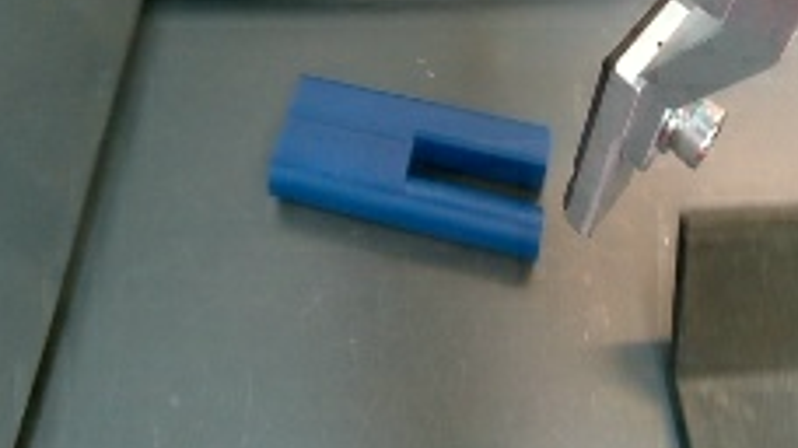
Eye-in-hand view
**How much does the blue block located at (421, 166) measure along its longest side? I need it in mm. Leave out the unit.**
97

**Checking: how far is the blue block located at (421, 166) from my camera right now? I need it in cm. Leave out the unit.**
21.3

